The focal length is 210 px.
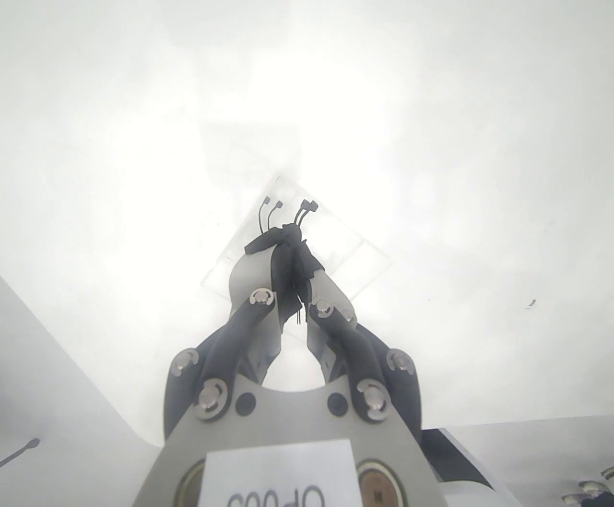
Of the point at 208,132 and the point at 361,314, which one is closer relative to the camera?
the point at 208,132

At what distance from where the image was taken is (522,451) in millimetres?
1563

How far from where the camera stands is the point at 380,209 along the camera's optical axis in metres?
0.17

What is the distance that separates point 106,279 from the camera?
197 millimetres

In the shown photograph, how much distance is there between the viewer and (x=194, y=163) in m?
0.16

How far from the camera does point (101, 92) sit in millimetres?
140

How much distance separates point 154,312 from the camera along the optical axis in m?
0.21

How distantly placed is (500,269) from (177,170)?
0.28m

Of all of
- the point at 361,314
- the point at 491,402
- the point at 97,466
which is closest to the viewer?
the point at 361,314

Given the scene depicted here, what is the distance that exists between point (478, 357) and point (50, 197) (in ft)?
1.42

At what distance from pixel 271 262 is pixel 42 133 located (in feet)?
0.62

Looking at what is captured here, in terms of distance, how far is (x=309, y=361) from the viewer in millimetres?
244

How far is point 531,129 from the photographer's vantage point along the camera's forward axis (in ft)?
0.49

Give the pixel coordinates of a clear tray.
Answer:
(358, 252)

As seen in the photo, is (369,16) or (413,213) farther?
(413,213)

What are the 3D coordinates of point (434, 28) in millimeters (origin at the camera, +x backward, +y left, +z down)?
(-127, -83, -133)

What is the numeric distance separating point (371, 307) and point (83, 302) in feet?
0.92

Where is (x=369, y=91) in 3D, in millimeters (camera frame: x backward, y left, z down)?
(-140, -49, -105)
